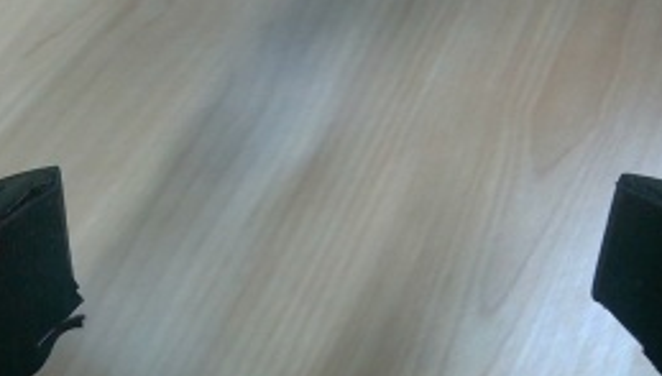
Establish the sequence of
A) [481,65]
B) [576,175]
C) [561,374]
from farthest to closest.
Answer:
[481,65], [576,175], [561,374]

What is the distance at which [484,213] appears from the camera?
0.688 ft

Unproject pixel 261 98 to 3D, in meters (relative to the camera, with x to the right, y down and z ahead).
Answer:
(-0.029, -0.038, 0.232)

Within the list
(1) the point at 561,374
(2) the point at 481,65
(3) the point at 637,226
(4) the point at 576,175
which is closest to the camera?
(3) the point at 637,226

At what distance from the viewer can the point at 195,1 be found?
0.255 m

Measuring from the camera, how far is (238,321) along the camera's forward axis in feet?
0.642

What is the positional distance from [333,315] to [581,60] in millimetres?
146

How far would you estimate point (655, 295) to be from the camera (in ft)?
0.274

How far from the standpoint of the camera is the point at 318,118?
0.746 feet

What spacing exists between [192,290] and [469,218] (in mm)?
104

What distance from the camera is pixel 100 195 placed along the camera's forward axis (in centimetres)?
21.6

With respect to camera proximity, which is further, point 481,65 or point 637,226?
point 481,65

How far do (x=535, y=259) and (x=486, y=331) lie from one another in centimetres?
3.2

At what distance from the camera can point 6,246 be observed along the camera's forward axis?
6.8cm

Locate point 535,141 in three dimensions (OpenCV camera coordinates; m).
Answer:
(0.078, -0.018, 0.221)

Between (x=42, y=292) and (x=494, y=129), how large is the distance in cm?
18.5

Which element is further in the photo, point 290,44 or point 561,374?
point 290,44

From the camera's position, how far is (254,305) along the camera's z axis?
19.8cm

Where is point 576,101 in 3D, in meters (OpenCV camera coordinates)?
(0.097, -0.035, 0.228)

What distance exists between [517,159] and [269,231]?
0.098 meters

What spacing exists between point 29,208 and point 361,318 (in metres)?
0.140

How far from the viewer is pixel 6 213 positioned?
0.224 feet

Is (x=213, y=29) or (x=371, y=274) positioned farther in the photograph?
(x=213, y=29)
